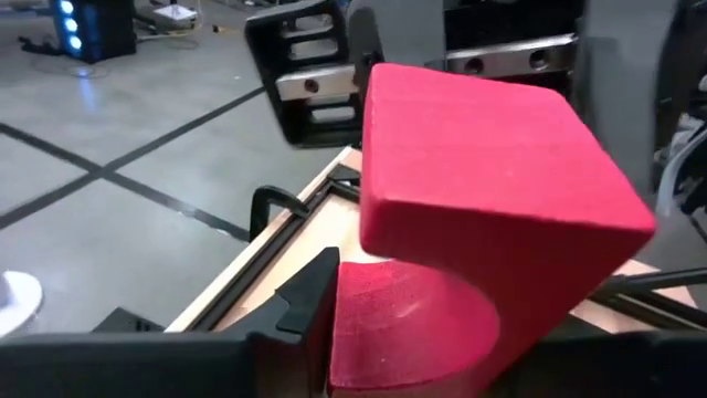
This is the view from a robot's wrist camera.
Input: In this picture, how far from the camera is the spot at pixel (59, 79), in meters?
Output: 2.46 m.
Input: Which is nearer to the camera, would you say: the spot at pixel (238, 44) or the spot at pixel (155, 77)?
Output: The spot at pixel (155, 77).
Input: How much is the distance from the spot at pixel (59, 79) to the spot at pixel (454, 381), in meters?
Output: 3.30 m.
Input: Which is nearer in depth, the spot at pixel (454, 381) or the spot at pixel (222, 174)?
Output: The spot at pixel (454, 381).
